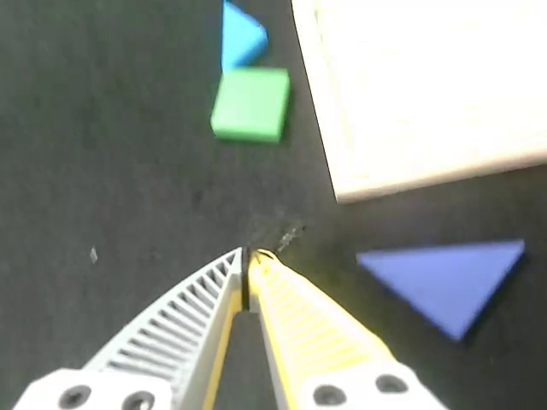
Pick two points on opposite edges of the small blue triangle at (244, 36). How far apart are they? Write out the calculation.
Real size ≈ 2.7 cm
Endpoints: (221, 35), (267, 37)
Apparent size = √((267 - 221)² + (37 - 35)²) = 46 px
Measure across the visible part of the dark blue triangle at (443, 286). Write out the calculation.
Real size ≈ 3.6 cm
Endpoints: (440, 246), (447, 334)
Apparent size = √((447 - 440)² + (334 - 246)²) = 88 px
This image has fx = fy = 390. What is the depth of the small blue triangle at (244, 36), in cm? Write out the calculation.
Distance = focal length · real size / apparent size = 390 · 2.7 / 46 = 22.9 cm
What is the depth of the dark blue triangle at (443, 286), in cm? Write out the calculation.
Distance = focal length · real size / apparent size = 390 · 3.6 / 88 = 16.0 cm
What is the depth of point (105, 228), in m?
0.198
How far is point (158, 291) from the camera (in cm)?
18.1
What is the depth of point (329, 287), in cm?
17.0
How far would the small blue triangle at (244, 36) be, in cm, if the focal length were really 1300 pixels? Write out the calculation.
Distance = focal length · real size / apparent size = 1300 · 2.7 / 46 = 76.3 cm
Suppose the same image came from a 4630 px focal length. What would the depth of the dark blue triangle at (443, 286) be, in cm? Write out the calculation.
Distance = focal length · real size / apparent size = 4630 · 3.6 / 88 = 189.4 cm
